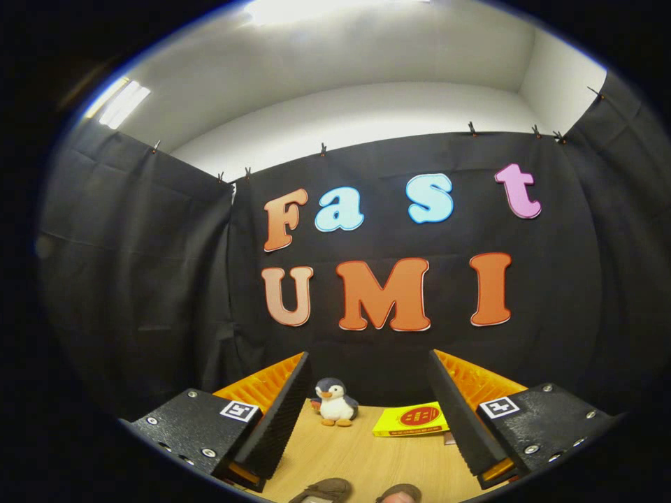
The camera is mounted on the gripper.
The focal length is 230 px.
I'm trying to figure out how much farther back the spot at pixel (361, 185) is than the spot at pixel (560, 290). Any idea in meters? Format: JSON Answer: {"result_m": 0.486}
